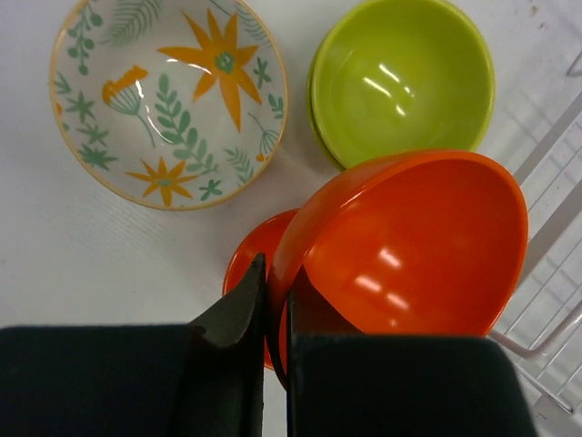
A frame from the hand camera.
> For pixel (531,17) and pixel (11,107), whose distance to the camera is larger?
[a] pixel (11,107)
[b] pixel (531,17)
[b] pixel (531,17)
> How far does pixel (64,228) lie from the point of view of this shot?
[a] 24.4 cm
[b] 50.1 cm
[a] 24.4 cm
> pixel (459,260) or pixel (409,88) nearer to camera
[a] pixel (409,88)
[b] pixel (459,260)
[b] pixel (459,260)
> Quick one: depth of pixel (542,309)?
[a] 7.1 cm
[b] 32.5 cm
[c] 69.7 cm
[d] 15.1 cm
[b] 32.5 cm
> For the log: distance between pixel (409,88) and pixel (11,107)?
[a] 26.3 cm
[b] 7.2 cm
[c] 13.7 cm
[a] 26.3 cm
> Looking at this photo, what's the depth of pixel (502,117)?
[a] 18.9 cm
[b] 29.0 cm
[b] 29.0 cm
